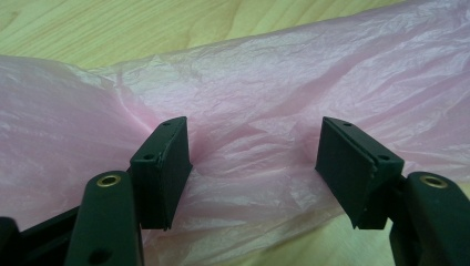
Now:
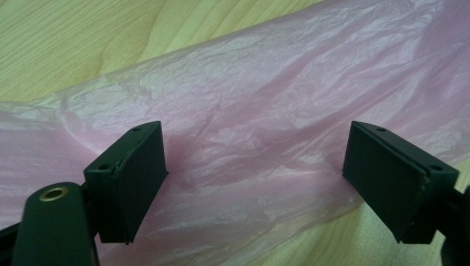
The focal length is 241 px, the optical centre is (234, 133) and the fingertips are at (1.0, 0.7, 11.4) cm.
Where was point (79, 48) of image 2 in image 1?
[167, 24]
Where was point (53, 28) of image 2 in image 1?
[143, 4]
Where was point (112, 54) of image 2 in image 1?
[198, 33]
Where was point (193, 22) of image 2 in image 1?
[274, 14]
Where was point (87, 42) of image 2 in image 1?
[174, 20]
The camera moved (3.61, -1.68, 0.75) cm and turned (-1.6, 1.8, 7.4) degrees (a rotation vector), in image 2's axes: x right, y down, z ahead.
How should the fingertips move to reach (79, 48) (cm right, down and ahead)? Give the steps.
Same point in image 1: (167, 24)
Lens distortion: small
Corrected for the turn = (167, 24) rotated by (1.6, -1.8, -7.4) degrees = (144, 25)
Disparity in x = 144 - 79 = 65 px
Pixels from centre = 144 - 234 = -90 px
Depth = (focal length * move right - pixels from centre * move ahead) / disparity = (241 * 3.61 - (-90) * 0.75) / 65 = (870.01 - (-67.5)) / 65 = 937.51 / 65 = 14.4 cm
Right of the camera = (x - centre x) * depth / focal length = (79 - 234) * 14.4 / 241 = -9.3 cm
Down from the camera = (y - centre y) * depth / focal length = (48 - 133) * 14.4 / 241 = -5.1 cm
From the fingertips = (right, down, depth) - fingertips = (-9.3, -5.1, 14.4) - (1.0, 0.7, 11.4) = (-10.3, -5.8, 3.0) cm
Between the fingers? no
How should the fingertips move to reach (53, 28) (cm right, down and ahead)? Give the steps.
Same point in image 1: (143, 4)
Lens distortion: small
Corrected for the turn = (143, 4) rotated by (1.6, -1.8, -7.4) degrees = (116, 7)
Disparity in x = 116 - 53 = 63 px
Pixels from centre = 116 - 234 = -118 px
Depth = (focal length * move right - pixels from centre * move ahead) / disparity = (241 * 3.61 - (-118) * 0.75) / 63 = (870.01 - (-88.5)) / 63 = 958.51 / 63 = 15.2 cm
Right of the camera = (x - centre x) * depth / focal length = (53 - 234) * 15.2 / 241 = -11.4 cm
Down from the camera = (y - centre y) * depth / focal length = (28 - 133) * 15.2 / 241 = -6.6 cm
From the fingertips = (right, down, depth) - fingertips = (-11.4, -6.6, 15.2) - (1.0, 0.7, 11.4) = (-12.4, -7.3, 3.8) cm
Between the fingers? no
